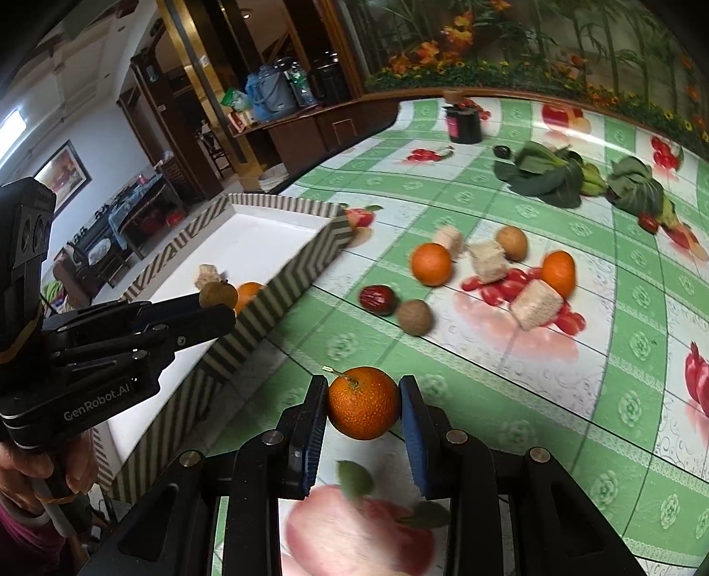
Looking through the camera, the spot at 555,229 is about 20.3 cm away.
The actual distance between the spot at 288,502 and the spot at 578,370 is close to 18.7 cm.
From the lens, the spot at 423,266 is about 18.8 cm away.
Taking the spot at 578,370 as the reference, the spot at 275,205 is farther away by 18.8 cm.
